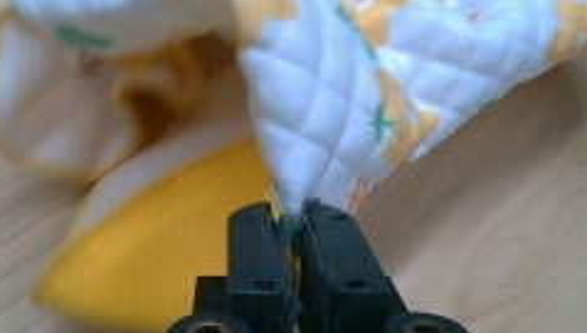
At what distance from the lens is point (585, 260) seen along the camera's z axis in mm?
204

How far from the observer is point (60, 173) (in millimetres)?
170

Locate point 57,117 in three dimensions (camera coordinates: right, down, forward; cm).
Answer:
(-7.3, -1.5, 16.1)

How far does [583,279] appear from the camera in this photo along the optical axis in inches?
7.79

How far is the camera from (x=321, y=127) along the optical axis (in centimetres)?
11.0

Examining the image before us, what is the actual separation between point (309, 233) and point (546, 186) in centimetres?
16.1

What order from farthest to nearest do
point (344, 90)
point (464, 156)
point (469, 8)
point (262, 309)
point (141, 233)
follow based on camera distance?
1. point (464, 156)
2. point (469, 8)
3. point (141, 233)
4. point (344, 90)
5. point (262, 309)

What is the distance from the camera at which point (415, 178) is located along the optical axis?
0.213 m

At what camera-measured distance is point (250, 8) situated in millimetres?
102

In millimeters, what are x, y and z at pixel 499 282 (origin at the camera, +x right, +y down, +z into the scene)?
(70, 40, 190)

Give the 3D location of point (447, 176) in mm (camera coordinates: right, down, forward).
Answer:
(59, 4, 218)

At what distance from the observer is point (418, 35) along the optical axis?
14.7 cm

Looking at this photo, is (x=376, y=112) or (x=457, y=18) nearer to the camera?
(x=376, y=112)

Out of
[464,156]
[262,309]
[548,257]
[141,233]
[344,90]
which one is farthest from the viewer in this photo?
[464,156]

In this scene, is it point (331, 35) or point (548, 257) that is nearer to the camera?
point (331, 35)

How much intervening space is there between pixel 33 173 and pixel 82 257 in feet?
0.197

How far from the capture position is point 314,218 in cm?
9.9

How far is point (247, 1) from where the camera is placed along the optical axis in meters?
0.102

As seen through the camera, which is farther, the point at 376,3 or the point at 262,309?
the point at 376,3

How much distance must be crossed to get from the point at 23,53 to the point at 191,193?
6.0 centimetres

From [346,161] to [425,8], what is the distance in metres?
0.057

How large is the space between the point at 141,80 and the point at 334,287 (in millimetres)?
111

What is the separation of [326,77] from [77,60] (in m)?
0.084
